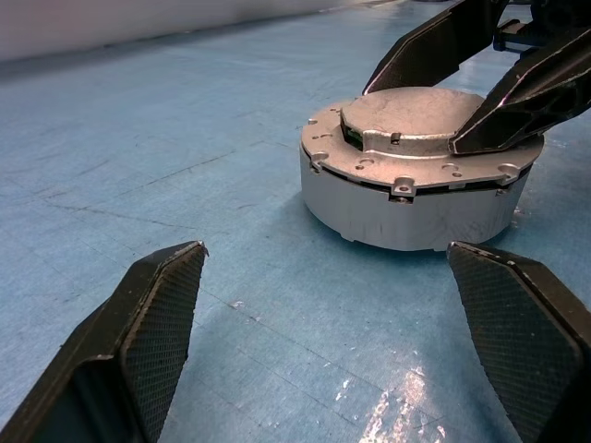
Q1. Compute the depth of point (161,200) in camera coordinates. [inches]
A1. I'd say 7.3 inches.

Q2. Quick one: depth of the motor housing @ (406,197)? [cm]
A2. Approximately 12.1 centimeters.

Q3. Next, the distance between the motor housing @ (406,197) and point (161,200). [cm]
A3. roughly 12.3 centimeters

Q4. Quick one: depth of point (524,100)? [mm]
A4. I'd estimate 112 millimeters.

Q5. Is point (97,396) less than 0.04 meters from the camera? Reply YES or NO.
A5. NO.

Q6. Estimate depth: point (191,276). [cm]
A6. 9.6 centimeters from the camera.

